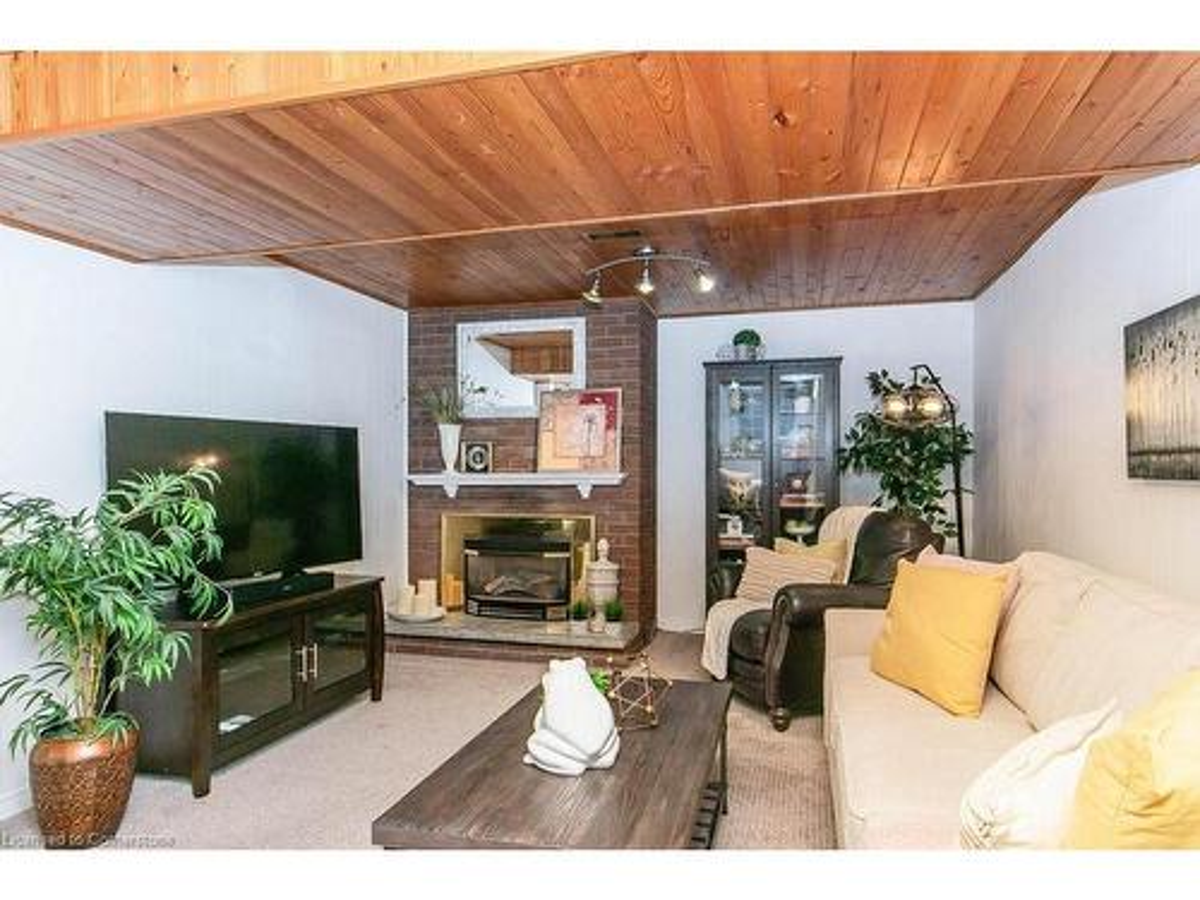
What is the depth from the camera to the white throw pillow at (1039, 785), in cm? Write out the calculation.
Edge pixels: (961, 844), (1115, 706)
Actual size across the line of sight ≈ 33.7 cm
Size in the image = √((1115 − 961)² + (844 − 706)²) = 207 px
Focal length ≈ 730 px
Depth = focal length × actual size ÷ size in the image = 730 × 33.7 ÷ 207 = 118.8 cm
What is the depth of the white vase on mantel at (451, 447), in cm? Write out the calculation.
Edge pixels: (450, 422), (447, 472)
Actual size across the line of sight ≈ 35.3 cm
Size in the image = √((450 − 447)² + (472 − 422)²) = 50 px
Depth = focal length × actual size ÷ size in the image = 730 × 35.3 ÷ 50 = 515.4 cm
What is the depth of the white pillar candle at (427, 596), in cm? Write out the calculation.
Edge pixels: (427, 578), (426, 615)
Actual size across the line of sight ≈ 25.1 cm
Size in the image = √((427 − 426)² + (615 − 578)²) = 37 px
Depth = focal length × actual size ÷ size in the image = 730 × 25.1 ÷ 37 = 495.2 cm
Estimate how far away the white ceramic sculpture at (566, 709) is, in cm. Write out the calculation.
Edge pixels: (572, 658), (572, 775)
Actual size across the line of sight ≈ 31.1 cm
Size in the image = 775 − 658 = 117 px
Depth = focal length × actual size ÷ size in the image = 730 × 31.1 ÷ 117 = 194.0 cm
